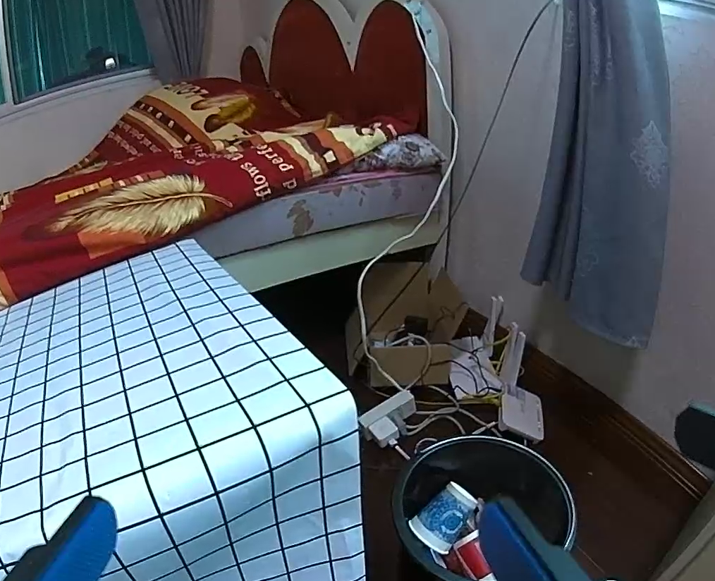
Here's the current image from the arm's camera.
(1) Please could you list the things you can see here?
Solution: I can see a bed with a red patterned cover, a headboard, a checked cloth, curtains, a cardboard box, cables, white devices with antennas, and a black bin with cups in it.
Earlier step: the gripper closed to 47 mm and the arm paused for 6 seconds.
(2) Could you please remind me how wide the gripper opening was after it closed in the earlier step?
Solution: The gripper closed to 47 mm.
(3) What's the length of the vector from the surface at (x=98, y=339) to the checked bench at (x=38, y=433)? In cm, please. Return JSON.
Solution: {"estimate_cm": 16.1}
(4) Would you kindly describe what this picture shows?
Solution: It shows a bedroom corner with a bed, a surface covered by a checked cloth, a black bin holding rubbish, and a cluster of cables and white devices on the dark floor.
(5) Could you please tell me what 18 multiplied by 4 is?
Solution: 72
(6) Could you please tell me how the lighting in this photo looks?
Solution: Fairly dim indoor light
